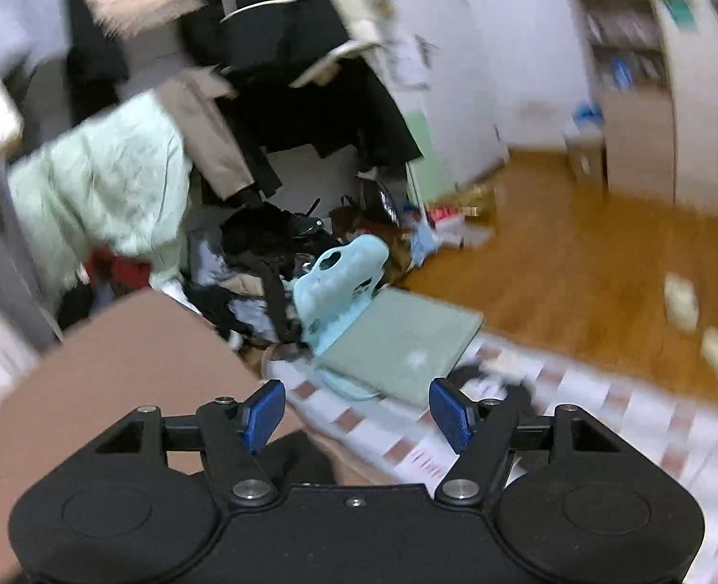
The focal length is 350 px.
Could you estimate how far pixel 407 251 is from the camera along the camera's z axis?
144.1 cm

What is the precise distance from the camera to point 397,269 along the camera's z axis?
4.562ft

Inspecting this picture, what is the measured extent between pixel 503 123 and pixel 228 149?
2561 mm

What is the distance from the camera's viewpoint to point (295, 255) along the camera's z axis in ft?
3.84

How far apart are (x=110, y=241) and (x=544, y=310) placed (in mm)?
1369

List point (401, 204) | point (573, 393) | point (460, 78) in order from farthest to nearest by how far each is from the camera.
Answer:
1. point (460, 78)
2. point (401, 204)
3. point (573, 393)

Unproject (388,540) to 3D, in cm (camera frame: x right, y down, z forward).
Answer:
(0.5, 3.7, 4.3)

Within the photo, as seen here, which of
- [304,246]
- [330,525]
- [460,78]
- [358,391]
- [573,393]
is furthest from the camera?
[460,78]

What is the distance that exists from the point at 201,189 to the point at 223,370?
79.6cm

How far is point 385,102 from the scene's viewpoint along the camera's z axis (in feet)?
3.96

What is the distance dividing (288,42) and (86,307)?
2.794 feet

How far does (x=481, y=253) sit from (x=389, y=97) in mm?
779

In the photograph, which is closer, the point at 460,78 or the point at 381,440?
the point at 381,440

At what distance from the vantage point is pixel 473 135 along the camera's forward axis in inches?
99.48

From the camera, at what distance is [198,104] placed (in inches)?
31.49

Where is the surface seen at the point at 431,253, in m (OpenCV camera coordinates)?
(0.323, -0.172, 1.564)

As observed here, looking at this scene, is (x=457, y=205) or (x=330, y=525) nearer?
(x=330, y=525)

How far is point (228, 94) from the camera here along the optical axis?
2.713 feet

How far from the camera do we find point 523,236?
157.8 centimetres

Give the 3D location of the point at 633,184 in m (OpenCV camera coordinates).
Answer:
(1.757, -0.714, 1.702)

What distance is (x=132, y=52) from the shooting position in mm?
737

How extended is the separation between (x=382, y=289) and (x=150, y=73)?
1094 millimetres

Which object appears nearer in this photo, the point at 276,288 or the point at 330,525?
the point at 330,525
